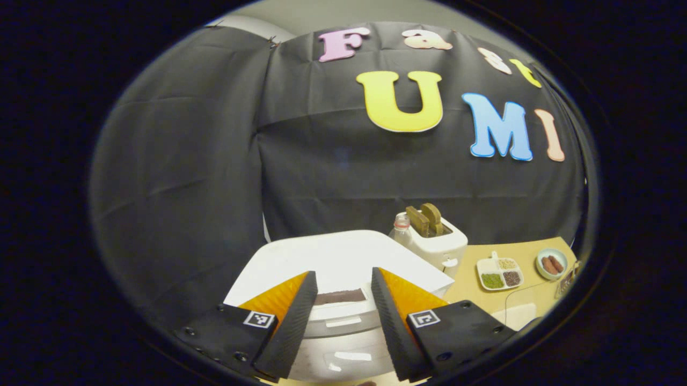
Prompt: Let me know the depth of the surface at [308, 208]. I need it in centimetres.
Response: 65 cm.

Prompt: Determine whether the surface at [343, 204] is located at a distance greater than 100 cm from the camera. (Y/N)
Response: N.

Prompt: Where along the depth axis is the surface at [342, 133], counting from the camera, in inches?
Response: 21 in.

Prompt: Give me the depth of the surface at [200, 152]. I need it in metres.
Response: 0.42 m.

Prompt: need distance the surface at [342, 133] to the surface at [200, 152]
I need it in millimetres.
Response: 506 mm.

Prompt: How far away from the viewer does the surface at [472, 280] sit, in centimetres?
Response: 27 cm.

